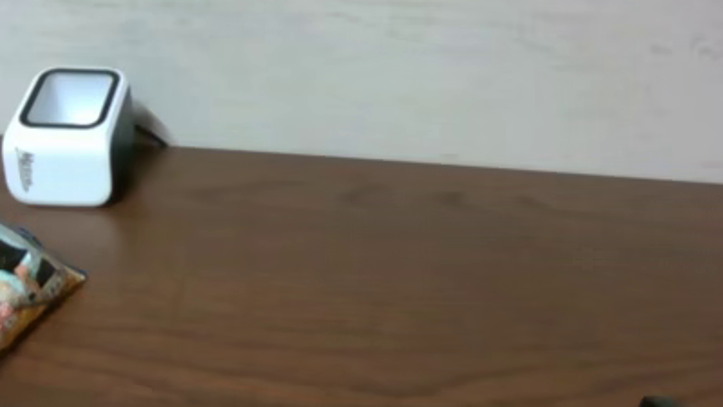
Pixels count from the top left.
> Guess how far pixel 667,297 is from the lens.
16.8 inches
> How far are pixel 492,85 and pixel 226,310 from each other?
13.4 inches
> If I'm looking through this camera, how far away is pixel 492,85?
22.5 inches
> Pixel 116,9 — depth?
21.4 inches
